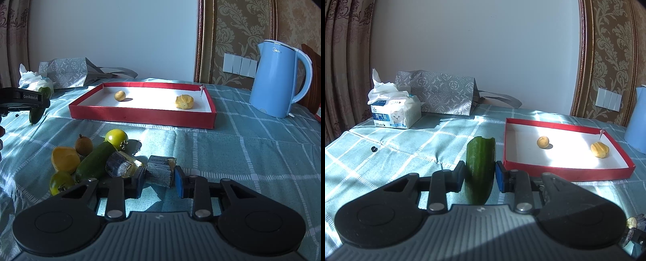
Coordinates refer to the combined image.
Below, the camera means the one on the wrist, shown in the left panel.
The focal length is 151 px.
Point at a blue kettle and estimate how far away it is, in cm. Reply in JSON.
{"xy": [279, 80], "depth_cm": 31.2}
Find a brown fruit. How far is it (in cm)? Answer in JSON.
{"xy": [84, 145], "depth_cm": 20.3}
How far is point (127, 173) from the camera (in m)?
0.153
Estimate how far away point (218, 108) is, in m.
0.372
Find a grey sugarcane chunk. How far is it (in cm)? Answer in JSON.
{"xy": [160, 167], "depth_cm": 13.7}
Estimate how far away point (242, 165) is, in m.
0.199
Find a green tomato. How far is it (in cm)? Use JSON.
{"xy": [116, 136], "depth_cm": 20.8}
